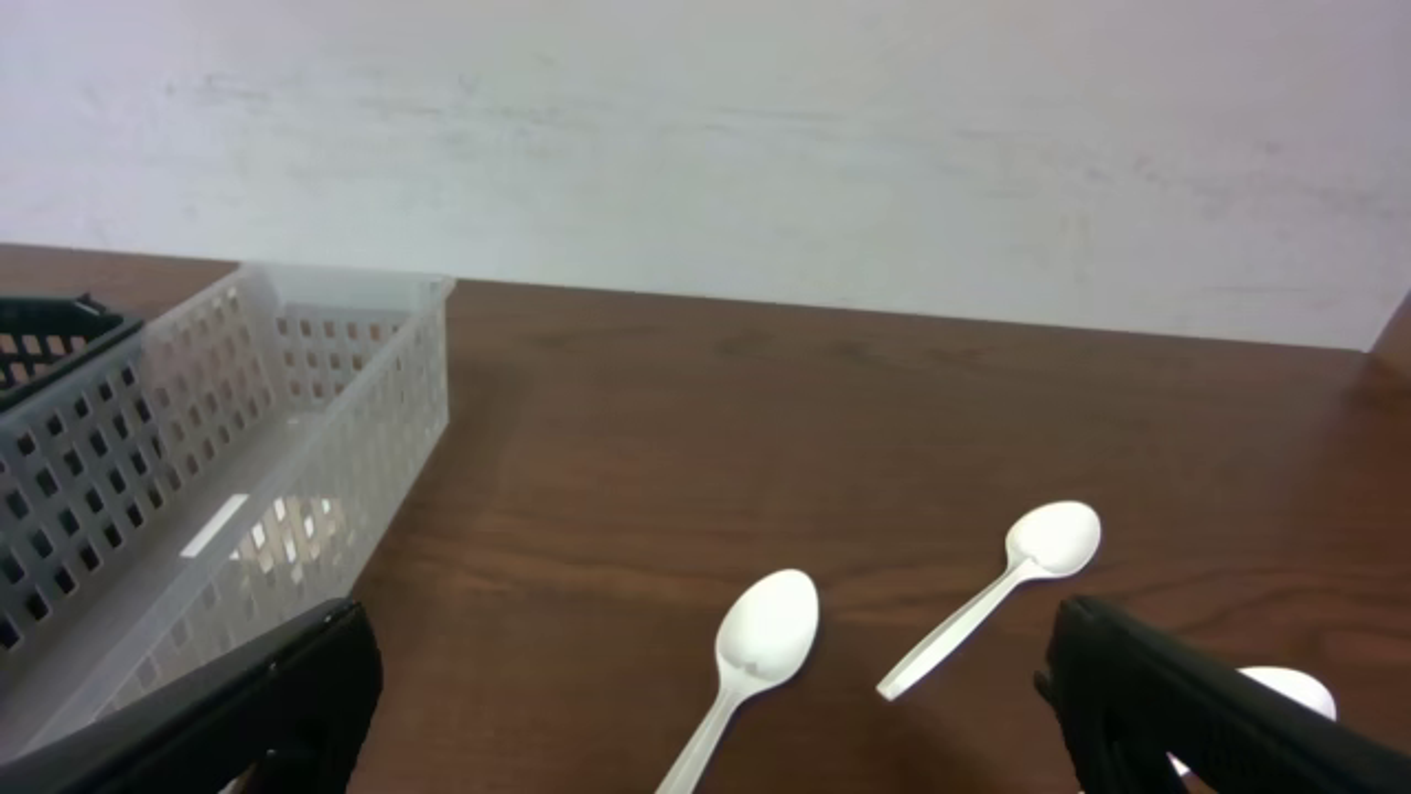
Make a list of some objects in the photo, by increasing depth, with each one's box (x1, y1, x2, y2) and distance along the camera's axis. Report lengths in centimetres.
1. white plastic spoon: [1171, 666, 1336, 776], 29.1 cm
2. white plastic spoon: [657, 569, 818, 794], 29.3 cm
3. white plastic spoon: [877, 501, 1100, 699], 35.3 cm
4. white plastic basket: [0, 265, 454, 761], 37.2 cm

